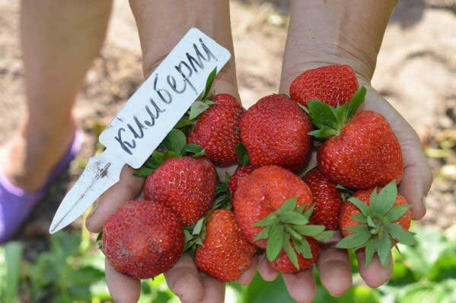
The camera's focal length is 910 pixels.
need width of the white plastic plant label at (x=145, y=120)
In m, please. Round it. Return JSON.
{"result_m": 0.03}
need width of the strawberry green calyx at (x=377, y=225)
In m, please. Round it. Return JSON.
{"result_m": 0.04}
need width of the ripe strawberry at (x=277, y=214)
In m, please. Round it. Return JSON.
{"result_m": 0.04}
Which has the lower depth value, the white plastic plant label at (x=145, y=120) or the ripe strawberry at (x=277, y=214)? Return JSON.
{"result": "ripe strawberry"}
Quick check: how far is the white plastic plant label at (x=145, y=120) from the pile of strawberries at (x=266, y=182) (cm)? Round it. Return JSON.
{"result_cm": 10}
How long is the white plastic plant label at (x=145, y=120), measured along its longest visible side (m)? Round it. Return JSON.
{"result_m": 0.14}
